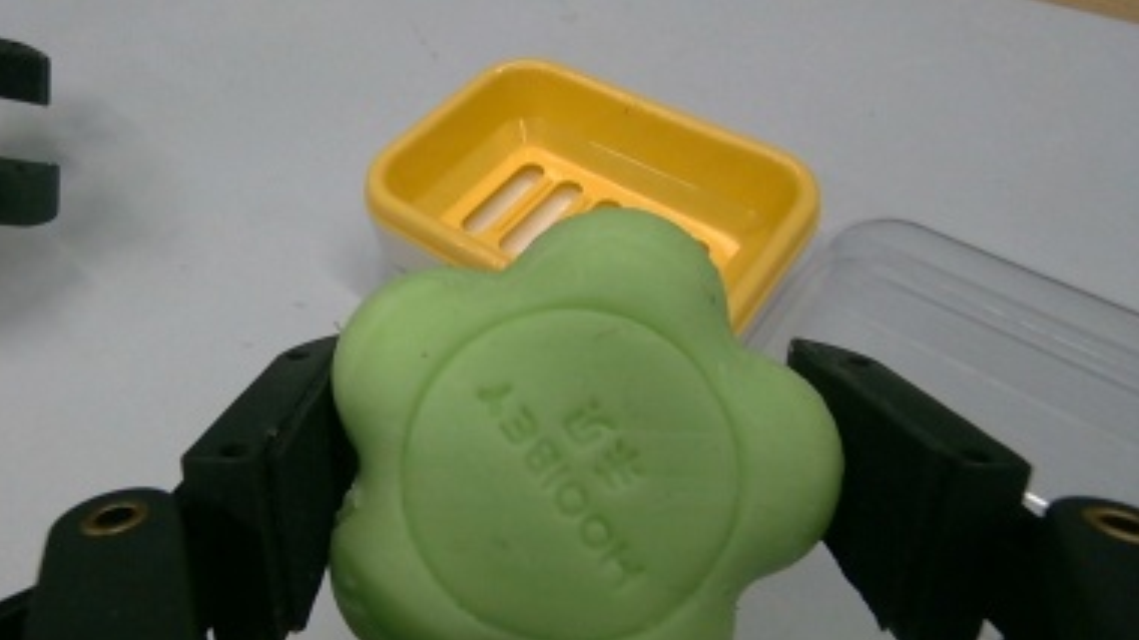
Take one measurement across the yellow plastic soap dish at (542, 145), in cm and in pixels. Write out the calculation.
Actual size ≈ 13.6 cm
Opposite edges: (388, 149), (811, 226)
Size in pixels = √((811 - 388)² + (226 - 149)²) = 430 px
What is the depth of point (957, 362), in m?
0.199
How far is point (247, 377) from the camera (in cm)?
21.6
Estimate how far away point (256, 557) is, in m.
0.067
